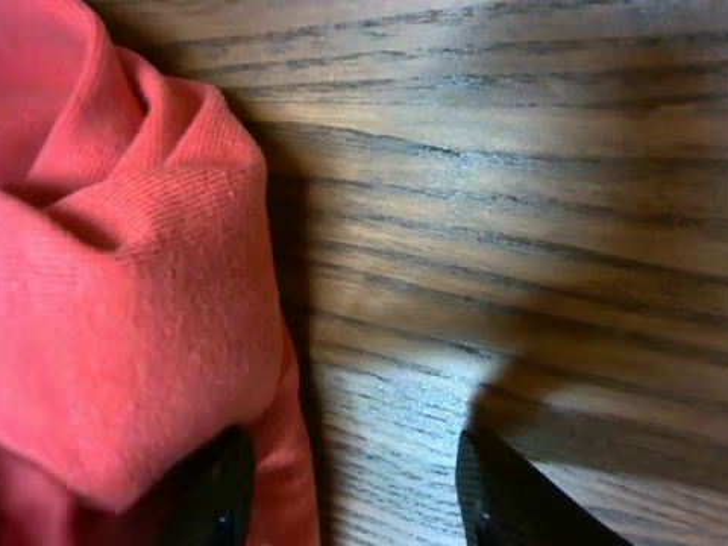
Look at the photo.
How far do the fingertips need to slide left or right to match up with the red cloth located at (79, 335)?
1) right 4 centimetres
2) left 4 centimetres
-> 2) left 4 centimetres
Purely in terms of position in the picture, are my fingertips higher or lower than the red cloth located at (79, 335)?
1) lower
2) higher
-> 1) lower
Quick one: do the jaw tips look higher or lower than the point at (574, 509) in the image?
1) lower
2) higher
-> 2) higher
